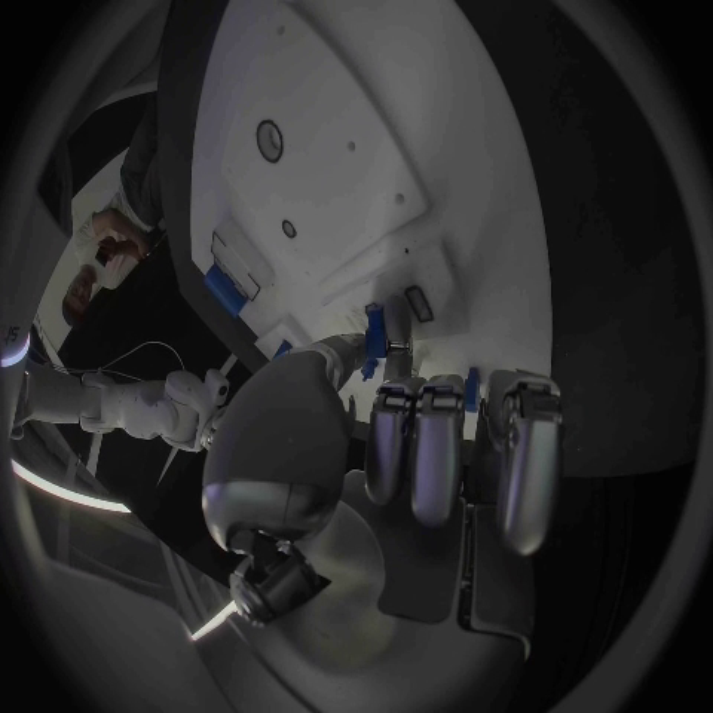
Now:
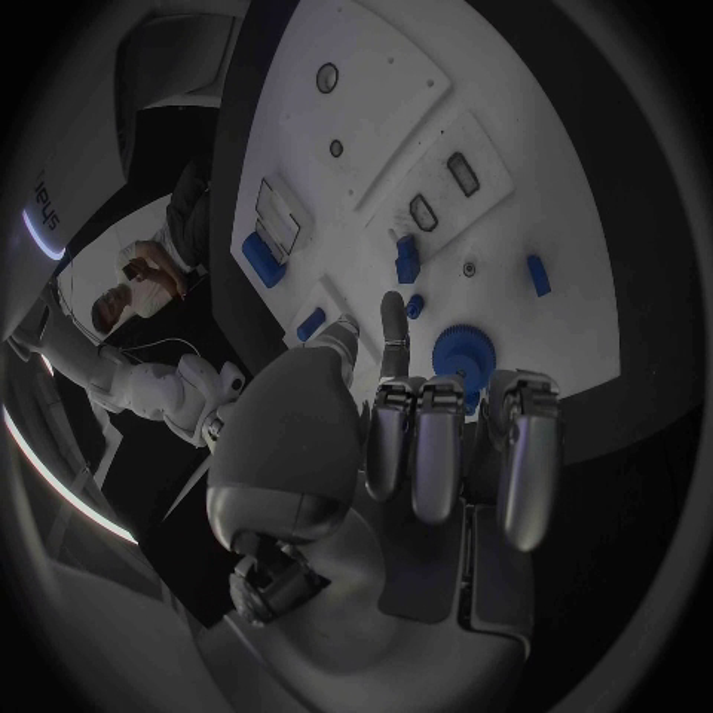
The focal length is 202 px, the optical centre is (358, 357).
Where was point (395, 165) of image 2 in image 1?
[353, 261]
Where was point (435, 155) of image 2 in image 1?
[395, 275]
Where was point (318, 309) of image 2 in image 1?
[288, 344]
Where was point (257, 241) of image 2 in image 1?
[219, 273]
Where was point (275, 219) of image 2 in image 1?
[234, 268]
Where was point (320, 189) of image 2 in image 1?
[276, 250]
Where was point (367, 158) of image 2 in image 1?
[323, 252]
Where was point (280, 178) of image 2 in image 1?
[233, 226]
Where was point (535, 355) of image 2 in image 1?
[467, 415]
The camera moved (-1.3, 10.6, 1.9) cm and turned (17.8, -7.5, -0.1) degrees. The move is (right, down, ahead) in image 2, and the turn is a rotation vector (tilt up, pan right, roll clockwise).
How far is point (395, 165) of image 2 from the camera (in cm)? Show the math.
In image 1: (353, 261)
Lens distortion: too large to triangulate
Depth ≈ 12.5 cm
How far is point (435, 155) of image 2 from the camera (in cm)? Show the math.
In image 1: (395, 275)
Lens distortion: too large to triangulate
Depth ≈ 10.2 cm
